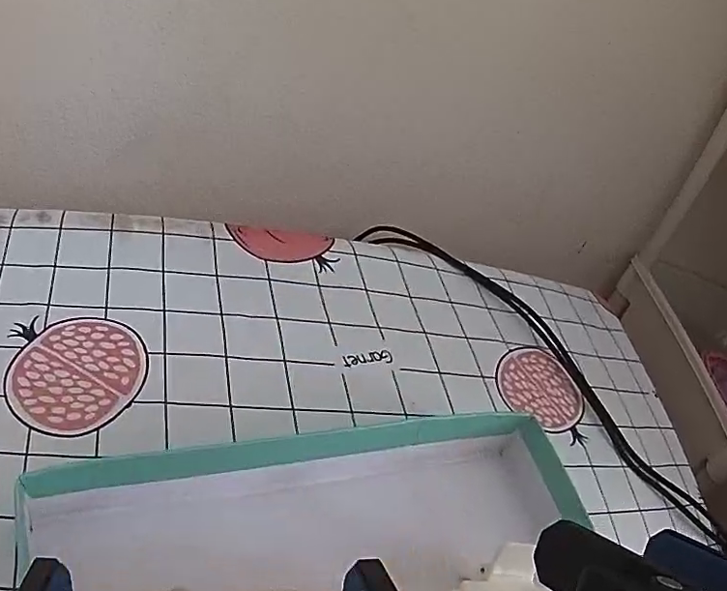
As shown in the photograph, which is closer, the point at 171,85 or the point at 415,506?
the point at 415,506

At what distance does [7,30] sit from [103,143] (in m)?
0.109

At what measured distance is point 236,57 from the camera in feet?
1.223

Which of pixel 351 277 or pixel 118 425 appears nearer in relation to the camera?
pixel 118 425

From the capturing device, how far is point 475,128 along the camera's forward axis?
0.464 metres

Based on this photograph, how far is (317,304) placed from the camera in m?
0.360

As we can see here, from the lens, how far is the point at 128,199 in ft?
1.335

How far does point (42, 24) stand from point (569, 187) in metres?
0.447

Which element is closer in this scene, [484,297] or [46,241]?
[46,241]

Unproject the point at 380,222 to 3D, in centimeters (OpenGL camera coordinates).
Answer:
(1.6, 6.1, -49.6)

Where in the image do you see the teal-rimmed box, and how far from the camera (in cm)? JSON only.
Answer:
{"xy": [263, 445], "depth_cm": 23.1}

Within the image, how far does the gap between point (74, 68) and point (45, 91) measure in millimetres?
26

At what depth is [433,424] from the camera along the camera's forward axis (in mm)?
275

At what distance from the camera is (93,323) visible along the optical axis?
0.924 feet

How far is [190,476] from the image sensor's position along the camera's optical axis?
0.217 metres

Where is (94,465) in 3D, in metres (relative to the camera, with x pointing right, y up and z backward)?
(-0.097, -0.061, -0.190)

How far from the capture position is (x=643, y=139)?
19.67 inches

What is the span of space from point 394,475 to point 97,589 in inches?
5.68
